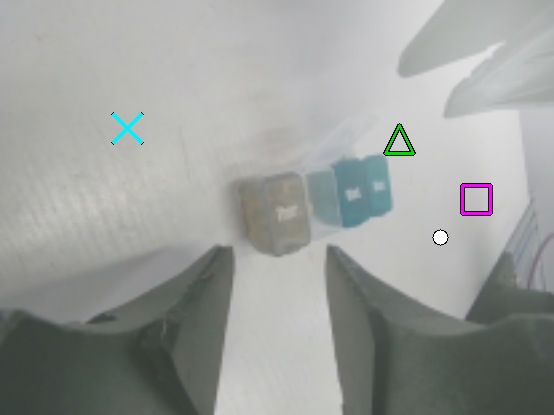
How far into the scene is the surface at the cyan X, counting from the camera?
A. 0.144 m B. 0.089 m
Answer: A
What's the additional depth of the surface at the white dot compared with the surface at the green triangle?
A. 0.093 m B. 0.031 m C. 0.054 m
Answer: C
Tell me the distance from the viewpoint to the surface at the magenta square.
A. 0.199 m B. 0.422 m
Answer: B
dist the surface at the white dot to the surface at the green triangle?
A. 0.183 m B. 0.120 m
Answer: B
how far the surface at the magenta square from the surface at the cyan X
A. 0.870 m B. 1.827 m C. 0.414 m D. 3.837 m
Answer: C
